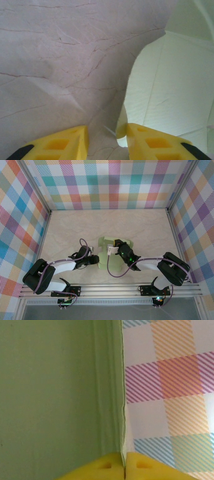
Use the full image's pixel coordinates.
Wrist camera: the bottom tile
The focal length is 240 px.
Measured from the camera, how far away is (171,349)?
1.718 feet

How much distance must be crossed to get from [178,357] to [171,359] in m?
0.015

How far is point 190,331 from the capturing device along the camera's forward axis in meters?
0.502

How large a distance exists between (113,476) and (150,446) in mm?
522

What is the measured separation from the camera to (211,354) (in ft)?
1.627

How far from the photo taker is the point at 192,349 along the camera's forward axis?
0.508 metres

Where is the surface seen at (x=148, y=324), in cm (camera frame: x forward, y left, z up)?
(53.0, -9.4, 17.1)

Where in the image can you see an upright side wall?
(115, 362)

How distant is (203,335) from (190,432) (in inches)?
8.54

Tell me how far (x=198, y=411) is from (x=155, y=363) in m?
0.142

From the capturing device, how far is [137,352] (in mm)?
551

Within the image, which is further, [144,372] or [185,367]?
[144,372]

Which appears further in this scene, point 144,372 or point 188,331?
point 144,372

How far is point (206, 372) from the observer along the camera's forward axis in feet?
1.661

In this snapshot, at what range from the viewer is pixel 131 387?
1.874ft

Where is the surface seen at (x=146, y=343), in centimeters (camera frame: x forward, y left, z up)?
(53.9, -9.0, 13.0)

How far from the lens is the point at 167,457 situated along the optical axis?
1.877ft
